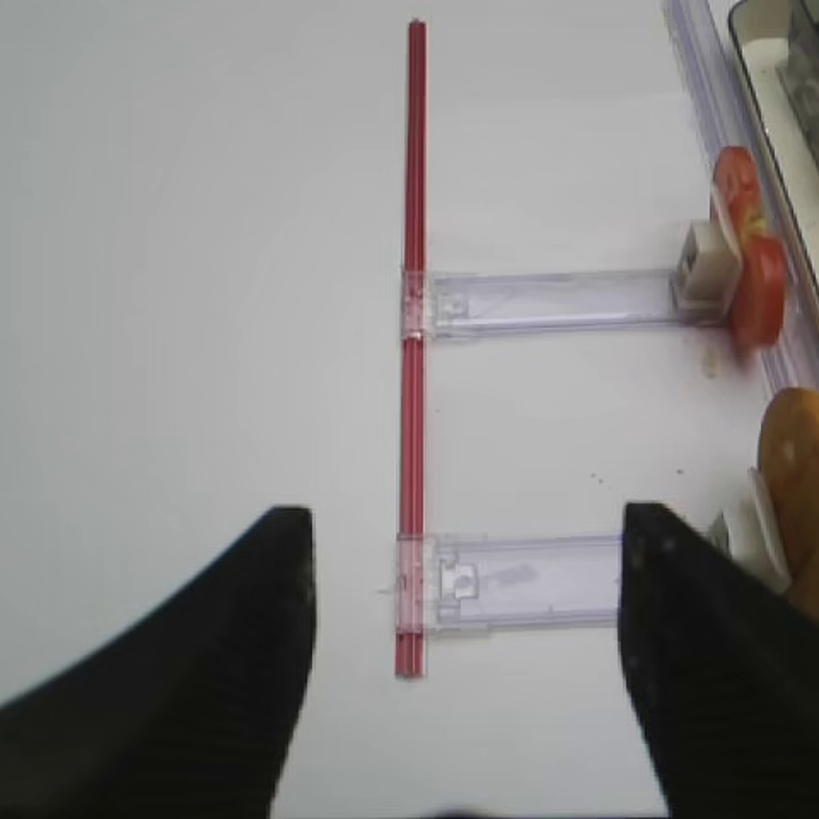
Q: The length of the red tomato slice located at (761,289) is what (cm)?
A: Estimated 4.6 cm.
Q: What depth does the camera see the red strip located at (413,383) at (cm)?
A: About 38.7 cm from the camera.
